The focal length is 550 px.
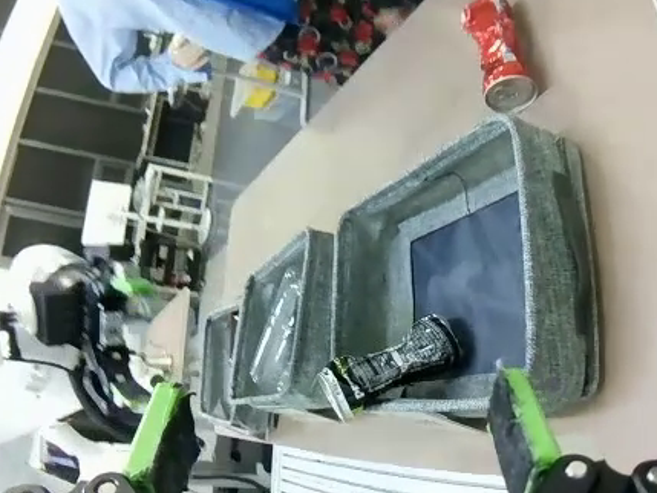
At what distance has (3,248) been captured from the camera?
5640 mm

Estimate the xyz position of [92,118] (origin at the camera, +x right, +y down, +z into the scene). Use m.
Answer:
(-2.782, -1.504, 6.036)

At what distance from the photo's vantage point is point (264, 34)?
4.250 feet

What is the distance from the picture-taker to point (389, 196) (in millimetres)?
568

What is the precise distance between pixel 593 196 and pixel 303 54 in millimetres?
1122

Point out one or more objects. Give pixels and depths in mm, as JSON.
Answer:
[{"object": "red can", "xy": [496, 49], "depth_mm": 494}, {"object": "dark can", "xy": [394, 359], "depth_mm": 499}, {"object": "basket", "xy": [555, 259], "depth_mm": 377}]

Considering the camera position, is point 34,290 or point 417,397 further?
point 417,397

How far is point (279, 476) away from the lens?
119.6cm

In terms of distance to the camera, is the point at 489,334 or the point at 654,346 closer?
the point at 654,346

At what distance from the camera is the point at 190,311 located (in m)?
2.549

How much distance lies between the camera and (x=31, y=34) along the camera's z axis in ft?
18.139

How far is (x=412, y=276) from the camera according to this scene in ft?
2.019

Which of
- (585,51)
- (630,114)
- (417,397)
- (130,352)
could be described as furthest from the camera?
(417,397)

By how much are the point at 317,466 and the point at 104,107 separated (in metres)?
6.058

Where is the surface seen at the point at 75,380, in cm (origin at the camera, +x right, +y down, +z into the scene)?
(-25.6, 13.6, 51.2)

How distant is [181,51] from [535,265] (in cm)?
125.6

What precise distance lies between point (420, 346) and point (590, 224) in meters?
0.187

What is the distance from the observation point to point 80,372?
507 mm
